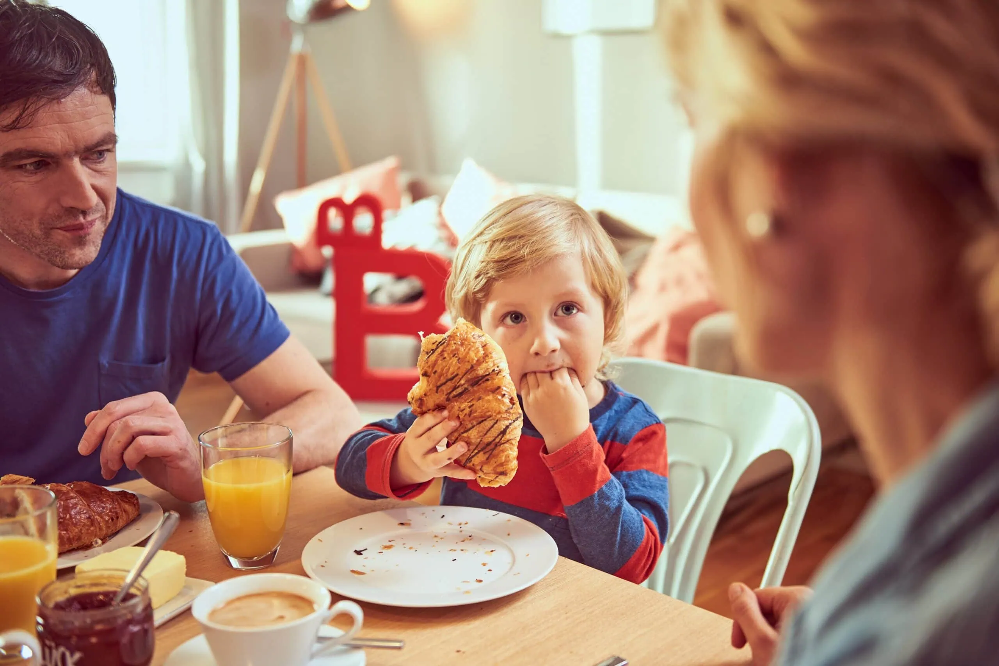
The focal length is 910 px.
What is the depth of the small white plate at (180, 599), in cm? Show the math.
Opposite edges: (154, 626), (202, 579)
Actual size ≈ 7.0 cm
Size in pixels = √((202 − 154)² + (626 − 579)²) = 67 px
Distance = focal length × actual size / size in pixels = 910 × 7.0 / 67 = 95.1 cm
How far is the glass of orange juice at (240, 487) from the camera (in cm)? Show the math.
Opposite edges: (245, 422), (245, 570)
Actual size ≈ 17.4 cm
Size in pixels = 570 − 422 = 148 px
Distance = focal length × actual size / size in pixels = 910 × 17.4 / 148 = 107.0 cm
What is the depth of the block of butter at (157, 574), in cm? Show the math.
Opposite edges: (87, 560), (172, 598)
Actual size ≈ 9.7 cm
Size in pixels = √((172 − 87)² + (598 − 560)²) = 93 px
Distance = focal length × actual size / size in pixels = 910 × 9.7 / 93 = 94.9 cm
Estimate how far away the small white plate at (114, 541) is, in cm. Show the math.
Opposite edges: (58, 569), (145, 495)
Actual size ≈ 13.9 cm
Size in pixels = √((145 − 58)² + (569 − 495)²) = 114 px
Distance = focal length × actual size / size in pixels = 910 × 13.9 / 114 = 111.0 cm
